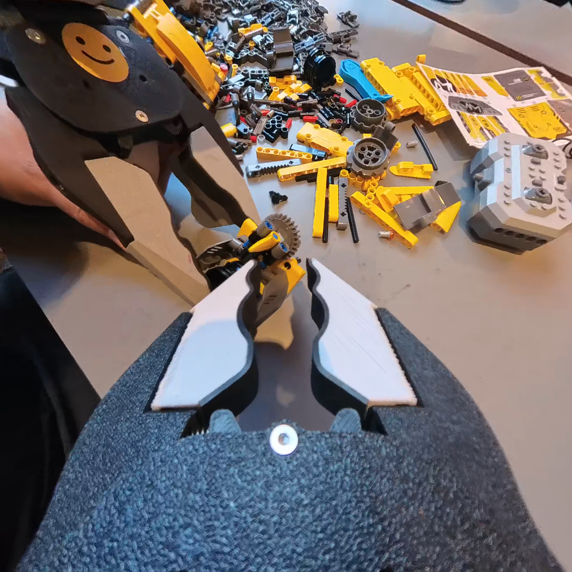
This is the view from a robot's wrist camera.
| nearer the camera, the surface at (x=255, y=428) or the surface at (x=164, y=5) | the surface at (x=255, y=428) |
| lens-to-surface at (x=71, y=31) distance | 111 millimeters |
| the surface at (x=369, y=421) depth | 64 millimeters |
